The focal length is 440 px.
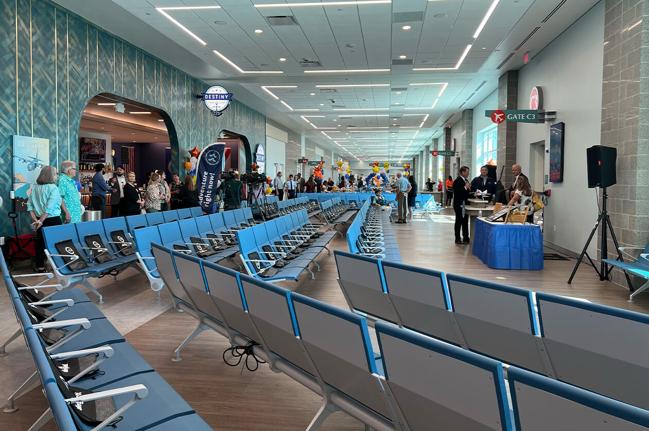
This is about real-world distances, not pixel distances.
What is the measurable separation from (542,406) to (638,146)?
20.2 feet

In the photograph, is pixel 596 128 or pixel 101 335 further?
pixel 596 128

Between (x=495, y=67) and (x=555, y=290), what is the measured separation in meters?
7.94

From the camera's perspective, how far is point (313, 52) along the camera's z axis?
1003 cm

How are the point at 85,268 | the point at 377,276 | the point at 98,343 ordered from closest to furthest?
1. the point at 98,343
2. the point at 377,276
3. the point at 85,268

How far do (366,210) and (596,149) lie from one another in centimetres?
504

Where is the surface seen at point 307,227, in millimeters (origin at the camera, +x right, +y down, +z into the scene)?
(-315, 230, 8165)

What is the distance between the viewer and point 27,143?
7.30 m

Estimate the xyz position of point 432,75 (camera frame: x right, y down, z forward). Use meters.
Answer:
(3.00, -3.89, 12.23)

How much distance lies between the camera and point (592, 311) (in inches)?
77.1

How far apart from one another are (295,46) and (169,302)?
662cm

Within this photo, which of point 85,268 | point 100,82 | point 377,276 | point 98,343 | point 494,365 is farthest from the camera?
point 100,82

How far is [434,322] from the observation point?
288 centimetres

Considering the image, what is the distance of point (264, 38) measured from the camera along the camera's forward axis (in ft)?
29.7

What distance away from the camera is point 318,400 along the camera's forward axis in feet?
9.13

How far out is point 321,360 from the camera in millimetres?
2059

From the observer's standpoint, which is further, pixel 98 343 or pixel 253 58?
pixel 253 58

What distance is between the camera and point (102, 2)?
25.2 feet

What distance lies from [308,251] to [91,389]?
4.01 metres

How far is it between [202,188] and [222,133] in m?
8.59

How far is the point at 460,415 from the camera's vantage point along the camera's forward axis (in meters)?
1.45

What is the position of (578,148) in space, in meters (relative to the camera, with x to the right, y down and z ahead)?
(4.86, -1.29, 8.40)

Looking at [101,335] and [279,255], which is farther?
[279,255]
